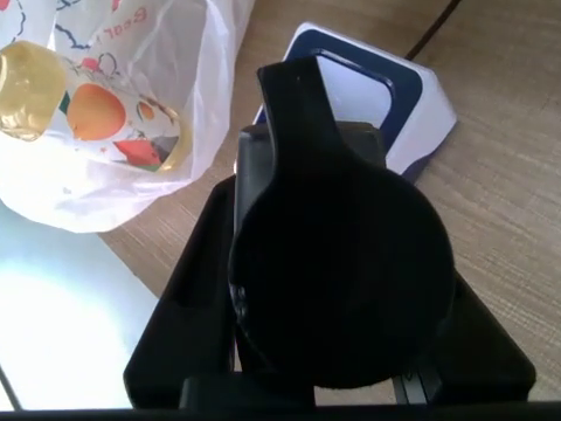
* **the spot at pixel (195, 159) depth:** 0.281 m
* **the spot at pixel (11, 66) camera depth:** 0.232 m
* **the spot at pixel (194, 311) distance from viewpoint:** 0.081 m
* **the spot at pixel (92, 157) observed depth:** 0.297 m
